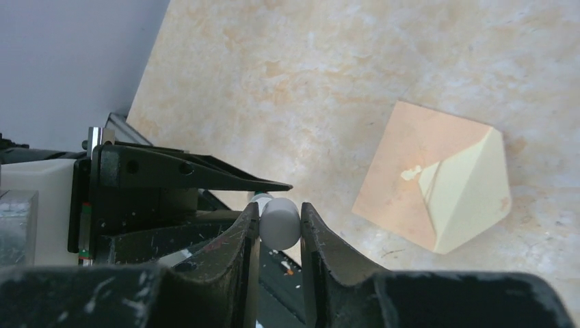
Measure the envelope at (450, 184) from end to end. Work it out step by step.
Physical span: about 15.8 cm
Edges: (375, 153), (509, 209)
Span in pixels = sqrt((509 - 375)^2 + (209 - 153)^2) = 145 px
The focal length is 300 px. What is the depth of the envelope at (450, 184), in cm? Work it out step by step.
Depth = focal length * physical span / span in pixels = 300 * 15.8 / 145 = 32.7 cm
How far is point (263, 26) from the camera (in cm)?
49.9
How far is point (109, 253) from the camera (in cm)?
15.0
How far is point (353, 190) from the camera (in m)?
0.409
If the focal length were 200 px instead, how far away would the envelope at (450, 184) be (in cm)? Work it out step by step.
Depth = focal length * physical span / span in pixels = 200 * 15.8 / 145 = 21.8 cm
